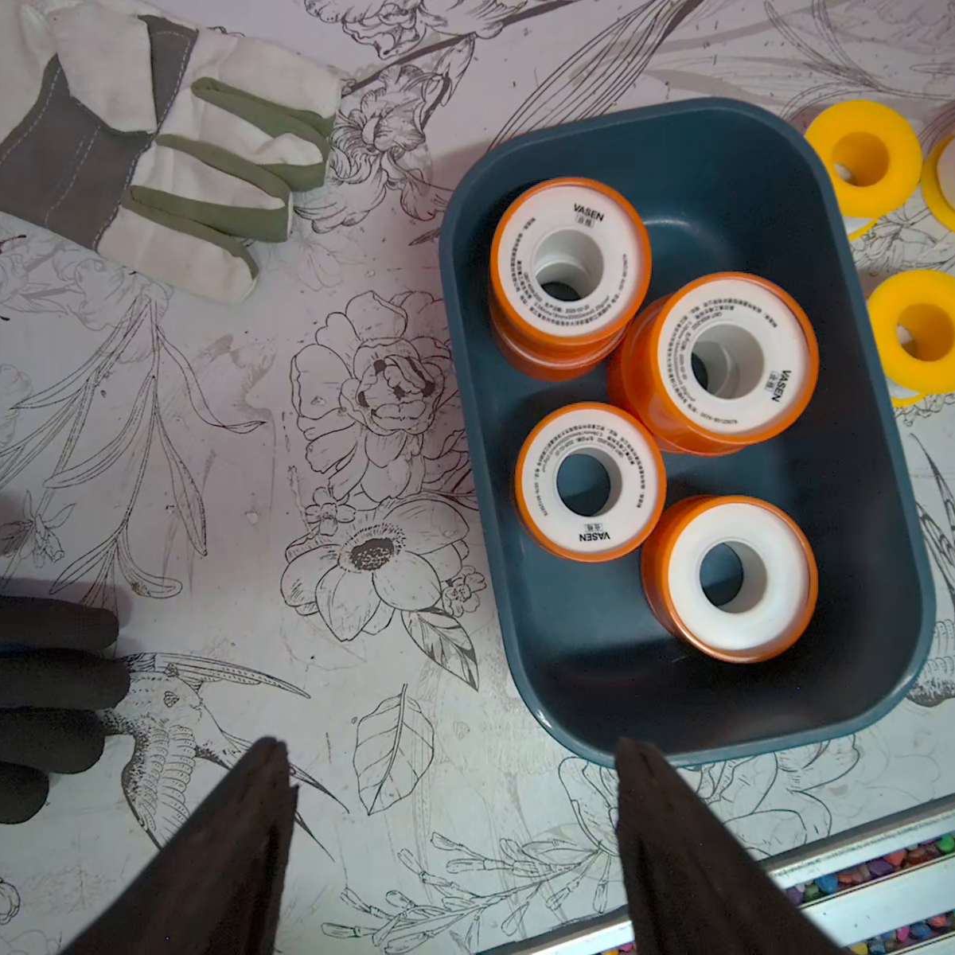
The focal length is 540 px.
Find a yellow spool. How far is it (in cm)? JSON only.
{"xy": [925, 303], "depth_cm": 25.9}
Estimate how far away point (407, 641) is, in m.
0.276
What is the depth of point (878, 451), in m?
0.216
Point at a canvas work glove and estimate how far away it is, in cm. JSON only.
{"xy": [140, 130], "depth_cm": 30.0}
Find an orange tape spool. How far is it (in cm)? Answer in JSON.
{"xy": [745, 631], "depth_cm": 24.0}
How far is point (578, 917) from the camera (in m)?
0.258
